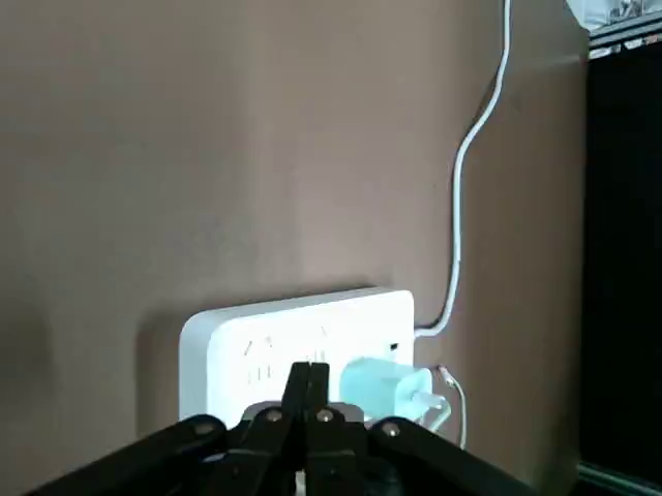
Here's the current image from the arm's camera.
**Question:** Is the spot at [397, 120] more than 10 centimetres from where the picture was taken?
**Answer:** Yes.

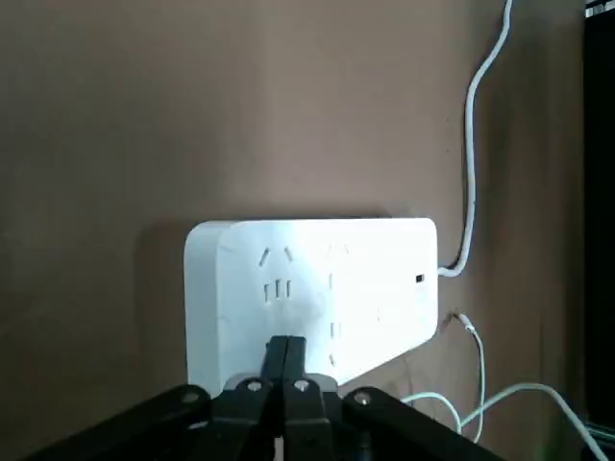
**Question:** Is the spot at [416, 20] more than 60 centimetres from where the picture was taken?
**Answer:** No.

